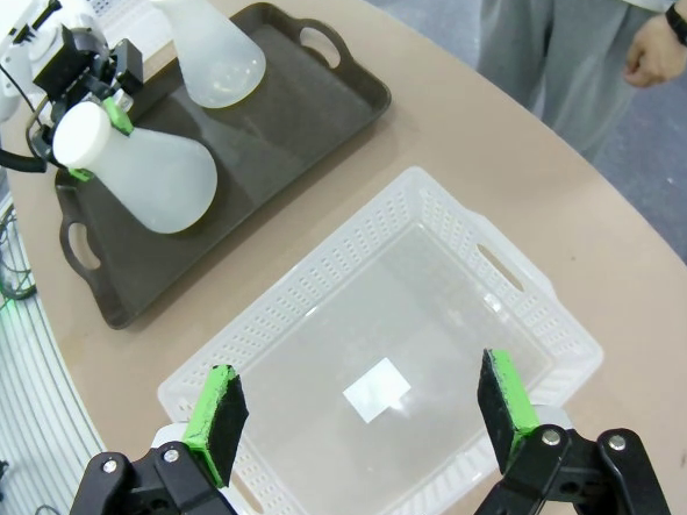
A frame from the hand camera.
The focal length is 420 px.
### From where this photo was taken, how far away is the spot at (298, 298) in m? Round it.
I'd say 0.36 metres.

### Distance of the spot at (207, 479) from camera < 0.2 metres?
yes

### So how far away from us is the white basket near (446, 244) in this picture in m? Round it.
It's roughly 0.38 metres from the lens.

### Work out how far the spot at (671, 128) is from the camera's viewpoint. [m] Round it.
1.29 metres, roughly.

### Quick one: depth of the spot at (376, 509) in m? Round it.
Maybe 0.33 metres.

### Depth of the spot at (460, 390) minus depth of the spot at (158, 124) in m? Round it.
I'd say -0.16 metres.

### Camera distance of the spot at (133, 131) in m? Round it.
That's 0.32 metres.

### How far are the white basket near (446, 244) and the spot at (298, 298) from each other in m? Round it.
Estimated: 0.14 metres.

